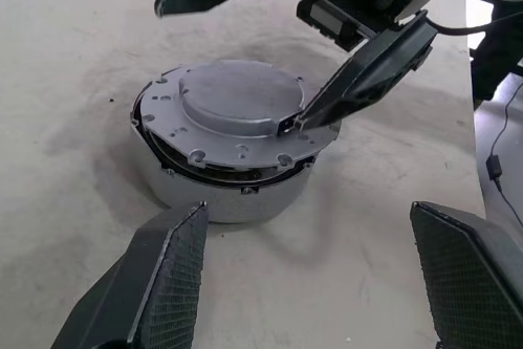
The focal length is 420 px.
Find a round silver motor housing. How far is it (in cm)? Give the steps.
Position in the image: (205, 120)
Opposite edges: (134, 105), (312, 168)
Apparent span = √((312 − 134)² + (168 − 105)²) = 189 px
True span ≈ 8.4 cm
Distance from the camera = focal length × true span ÷ apparent span = 420 × 8.4 ÷ 189 = 18.7 cm
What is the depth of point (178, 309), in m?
0.08
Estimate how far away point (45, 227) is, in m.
0.16
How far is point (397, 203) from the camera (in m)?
0.21
